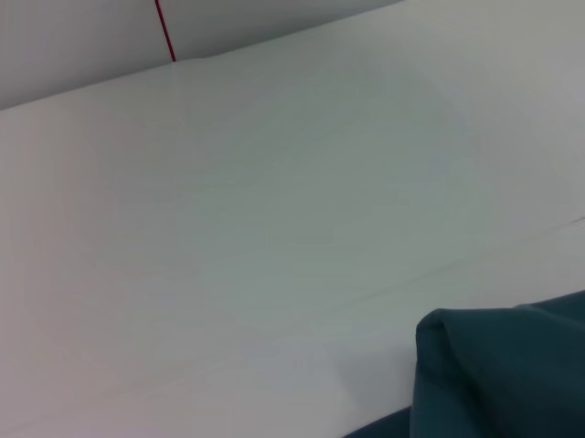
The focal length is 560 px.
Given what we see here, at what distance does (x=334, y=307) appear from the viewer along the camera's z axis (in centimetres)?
32.7

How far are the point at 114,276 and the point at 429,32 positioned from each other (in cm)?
52.3

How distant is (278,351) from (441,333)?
8.8 centimetres

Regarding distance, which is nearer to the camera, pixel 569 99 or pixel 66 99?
pixel 569 99

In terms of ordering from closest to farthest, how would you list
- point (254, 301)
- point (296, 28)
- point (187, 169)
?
1. point (254, 301)
2. point (187, 169)
3. point (296, 28)

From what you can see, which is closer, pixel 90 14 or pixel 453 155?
pixel 453 155

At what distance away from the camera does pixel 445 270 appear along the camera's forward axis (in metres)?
0.336

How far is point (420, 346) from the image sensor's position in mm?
290

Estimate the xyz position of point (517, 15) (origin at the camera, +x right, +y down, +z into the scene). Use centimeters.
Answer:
(28.9, -25.9, 70.3)

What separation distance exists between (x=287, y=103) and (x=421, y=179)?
230 millimetres

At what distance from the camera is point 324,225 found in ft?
1.310

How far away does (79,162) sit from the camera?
1.894 feet

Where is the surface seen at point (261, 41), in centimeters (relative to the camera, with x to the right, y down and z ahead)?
(-3.6, -26.9, 82.9)

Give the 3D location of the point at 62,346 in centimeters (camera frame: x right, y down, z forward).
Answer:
(-13.7, 7.6, 34.5)

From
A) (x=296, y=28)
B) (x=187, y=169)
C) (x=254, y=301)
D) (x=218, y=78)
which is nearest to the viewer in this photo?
(x=254, y=301)

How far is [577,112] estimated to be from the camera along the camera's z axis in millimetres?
469

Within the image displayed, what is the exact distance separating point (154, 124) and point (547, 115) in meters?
0.401

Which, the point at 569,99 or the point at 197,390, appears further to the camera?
the point at 569,99

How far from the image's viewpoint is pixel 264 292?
13.79 inches

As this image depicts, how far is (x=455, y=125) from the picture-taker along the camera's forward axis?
1.609 feet

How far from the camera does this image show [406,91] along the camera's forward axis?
0.575 metres

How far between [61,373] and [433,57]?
0.516 m

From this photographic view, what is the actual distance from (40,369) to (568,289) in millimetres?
302
